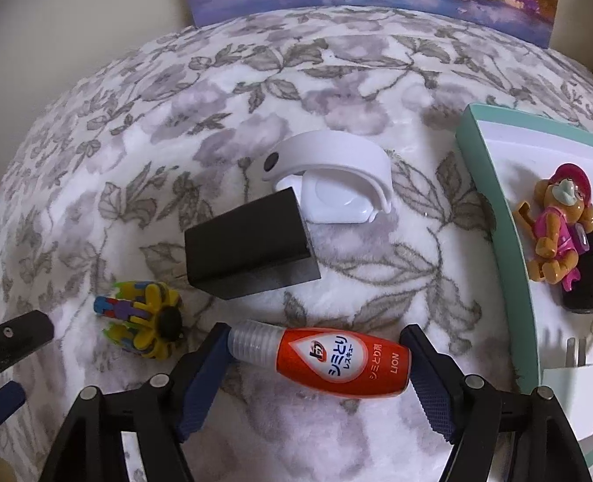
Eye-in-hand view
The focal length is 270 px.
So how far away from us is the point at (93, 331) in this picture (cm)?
13.6 cm
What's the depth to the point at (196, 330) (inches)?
5.1 in
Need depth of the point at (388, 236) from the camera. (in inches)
5.2 in
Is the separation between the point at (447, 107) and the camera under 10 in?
Yes
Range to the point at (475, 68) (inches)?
7.3 in
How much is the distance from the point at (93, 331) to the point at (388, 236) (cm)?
19.5 cm
